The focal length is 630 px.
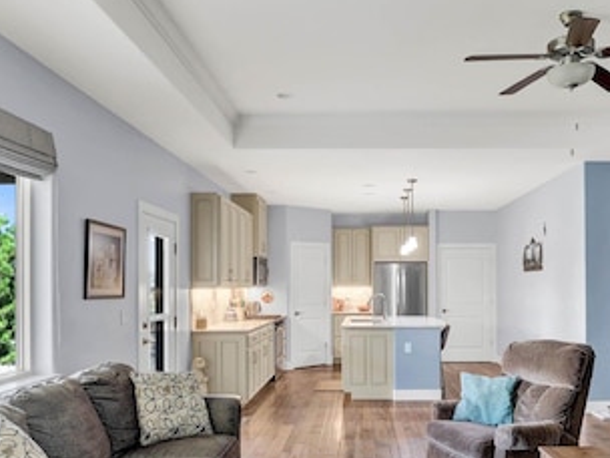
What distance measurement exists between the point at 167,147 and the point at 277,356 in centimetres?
451

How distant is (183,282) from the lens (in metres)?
6.46

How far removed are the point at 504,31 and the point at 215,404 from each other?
9.42 feet

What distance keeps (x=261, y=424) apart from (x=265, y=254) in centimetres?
416

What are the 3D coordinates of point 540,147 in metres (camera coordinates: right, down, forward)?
(2.20, -0.74, 5.83)

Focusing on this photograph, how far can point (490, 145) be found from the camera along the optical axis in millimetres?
5907

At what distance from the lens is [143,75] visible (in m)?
3.89

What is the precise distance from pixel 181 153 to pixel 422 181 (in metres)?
3.01

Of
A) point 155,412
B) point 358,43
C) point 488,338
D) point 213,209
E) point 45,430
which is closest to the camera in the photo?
point 45,430

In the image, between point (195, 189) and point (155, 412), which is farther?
point (195, 189)

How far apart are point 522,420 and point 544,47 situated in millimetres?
2432

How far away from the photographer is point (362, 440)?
5.17 metres

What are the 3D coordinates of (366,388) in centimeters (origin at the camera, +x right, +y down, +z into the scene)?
(71, 182, 704)

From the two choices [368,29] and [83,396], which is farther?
[368,29]

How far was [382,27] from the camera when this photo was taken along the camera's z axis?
393cm

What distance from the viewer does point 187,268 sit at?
661 centimetres

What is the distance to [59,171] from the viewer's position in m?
3.90

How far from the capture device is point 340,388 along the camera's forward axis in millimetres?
7832

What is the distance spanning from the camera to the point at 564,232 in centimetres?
697

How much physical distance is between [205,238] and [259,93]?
2.01 m

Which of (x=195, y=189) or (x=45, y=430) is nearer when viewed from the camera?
(x=45, y=430)

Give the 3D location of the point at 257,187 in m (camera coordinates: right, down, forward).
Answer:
(-0.58, -0.50, 8.33)

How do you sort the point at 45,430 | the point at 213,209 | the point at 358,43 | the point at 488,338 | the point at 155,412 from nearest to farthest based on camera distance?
the point at 45,430
the point at 155,412
the point at 358,43
the point at 213,209
the point at 488,338
